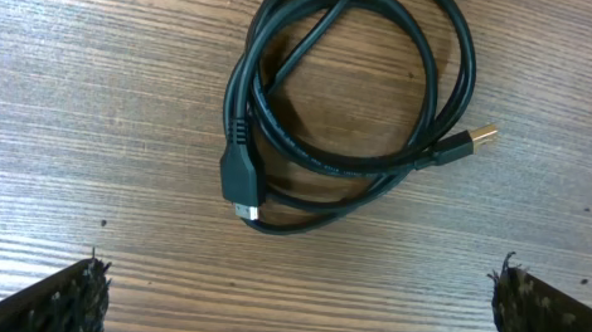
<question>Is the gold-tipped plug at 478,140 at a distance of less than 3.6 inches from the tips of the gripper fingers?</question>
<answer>No</answer>
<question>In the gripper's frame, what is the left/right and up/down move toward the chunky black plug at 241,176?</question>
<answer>Left by 29 millimeters and down by 24 millimeters</answer>
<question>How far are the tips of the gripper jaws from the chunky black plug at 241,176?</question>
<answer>About 97 millimeters</answer>
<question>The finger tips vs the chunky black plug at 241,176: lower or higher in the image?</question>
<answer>Lower</answer>
